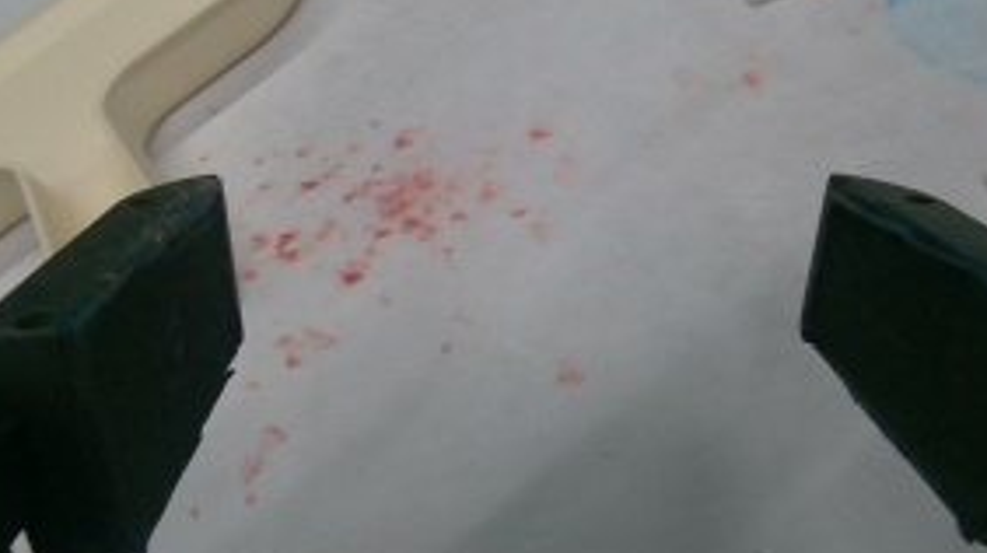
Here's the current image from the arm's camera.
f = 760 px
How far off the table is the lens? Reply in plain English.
The camera is 12.3 centimetres above the table.
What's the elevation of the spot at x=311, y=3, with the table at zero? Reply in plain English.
Measured up from the table, the spot at x=311, y=3 is at 0.0 centimetres.
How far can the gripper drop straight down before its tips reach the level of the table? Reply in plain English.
The fingertips are 3.7 centimetres off the table.
